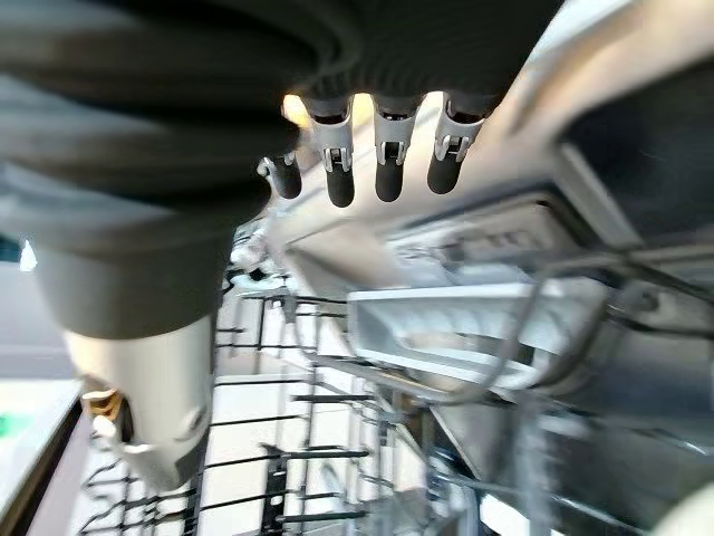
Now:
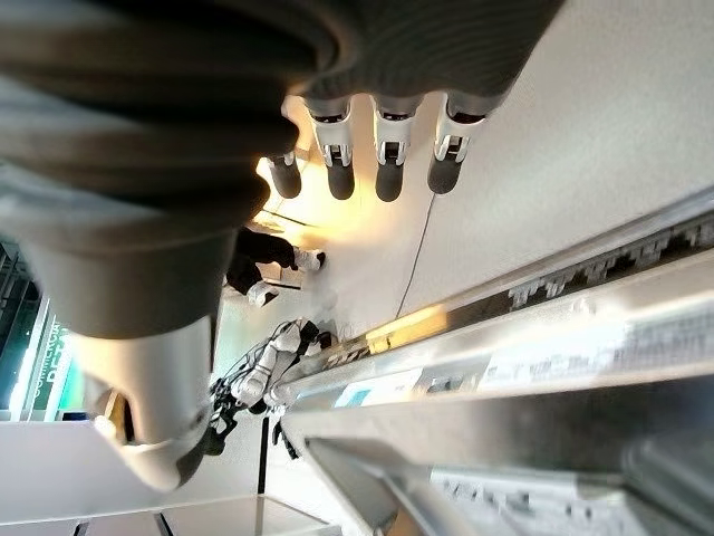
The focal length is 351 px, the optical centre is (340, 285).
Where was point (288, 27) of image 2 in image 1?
on the gripper
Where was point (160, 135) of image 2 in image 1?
on the gripper
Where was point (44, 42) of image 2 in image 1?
on the gripper
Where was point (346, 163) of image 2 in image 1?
on the gripper
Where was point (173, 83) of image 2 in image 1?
on the gripper
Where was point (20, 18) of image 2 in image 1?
on the gripper
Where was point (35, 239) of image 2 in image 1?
on the gripper
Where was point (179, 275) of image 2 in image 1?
on the gripper
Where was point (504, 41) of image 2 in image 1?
on the gripper
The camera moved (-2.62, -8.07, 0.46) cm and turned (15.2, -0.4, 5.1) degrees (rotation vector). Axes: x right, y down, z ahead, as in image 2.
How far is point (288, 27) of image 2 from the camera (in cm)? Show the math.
Match in image 1: it moves with the camera, so can't triangulate
Estimated depth: about 5.5 cm
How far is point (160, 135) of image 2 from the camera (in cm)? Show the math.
Match in image 1: it moves with the camera, so can't triangulate
Estimated depth: about 5.3 cm
